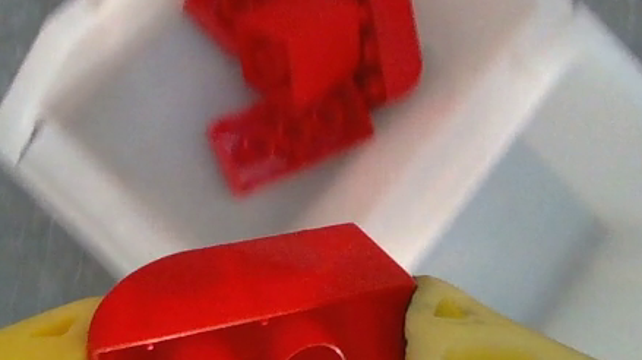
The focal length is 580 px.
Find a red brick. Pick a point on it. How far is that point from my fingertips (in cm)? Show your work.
Where the fingertips would meet: pixel (254, 322), depth ≈ 9.4 cm
Red brick: pixel (246, 321), depth ≈ 7.6 cm
Ahead = object depth - fingertip depth = 7.6 - 9.4 = -1.8 cm
Right of the fingertips ≈ -0.1 cm
Down from the fingertips ≈ -0.7 cm
Total distance = √(ahead² + right² + down²) = √((-1.8)² + (-0.1)² + (-0.7)²) = 1.9 cm
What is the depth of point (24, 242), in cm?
23.0
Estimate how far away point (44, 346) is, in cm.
7.3
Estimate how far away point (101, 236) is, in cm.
20.4
